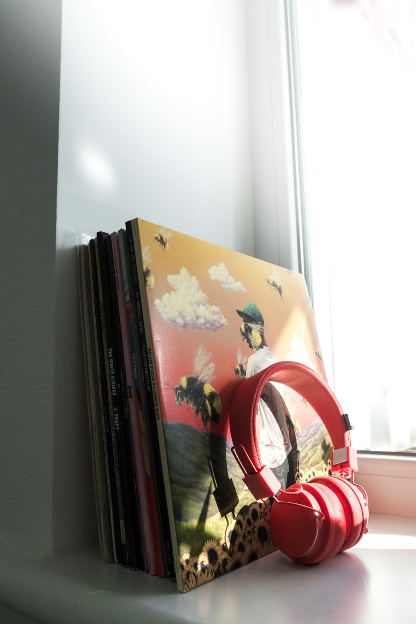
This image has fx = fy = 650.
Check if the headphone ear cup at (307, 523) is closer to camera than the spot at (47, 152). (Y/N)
Y.

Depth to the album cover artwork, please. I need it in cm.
~61.5 centimeters.

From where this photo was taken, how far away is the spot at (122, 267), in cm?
~61.0 centimeters.

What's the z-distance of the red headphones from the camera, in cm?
~56.2 centimeters.

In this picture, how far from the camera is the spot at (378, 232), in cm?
~85.4 centimeters.

